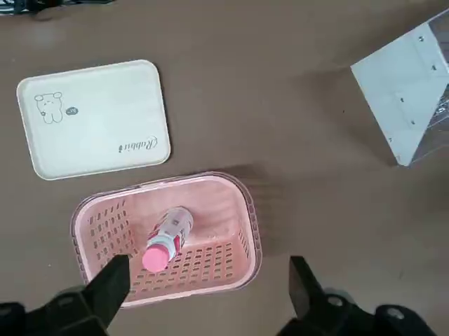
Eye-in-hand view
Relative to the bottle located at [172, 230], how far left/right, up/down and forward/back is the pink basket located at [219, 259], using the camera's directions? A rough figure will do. Right 79mm, down 71mm, forward 67mm.
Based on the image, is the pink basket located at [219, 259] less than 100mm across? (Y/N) N.
